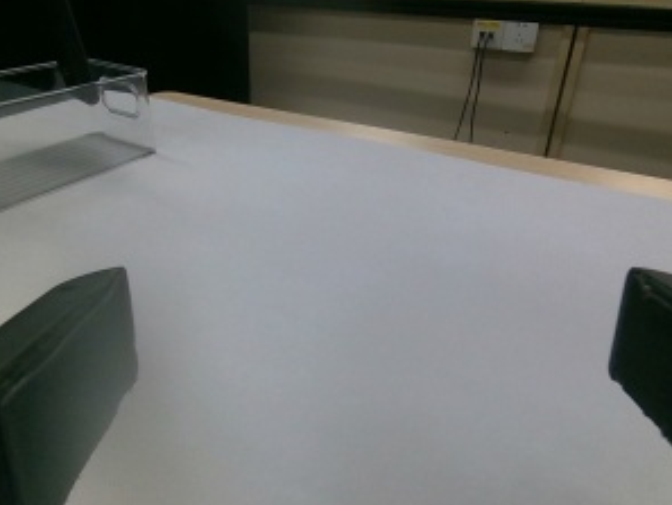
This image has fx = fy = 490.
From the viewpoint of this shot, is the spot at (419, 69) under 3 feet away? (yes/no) No.
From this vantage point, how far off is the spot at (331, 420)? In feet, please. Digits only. 0.6
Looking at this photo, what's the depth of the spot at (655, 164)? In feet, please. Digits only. 4.5
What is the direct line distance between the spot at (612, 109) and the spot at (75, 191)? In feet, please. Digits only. 4.7
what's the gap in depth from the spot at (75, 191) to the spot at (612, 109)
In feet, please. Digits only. 3.2
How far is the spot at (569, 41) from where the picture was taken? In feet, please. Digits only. 4.3
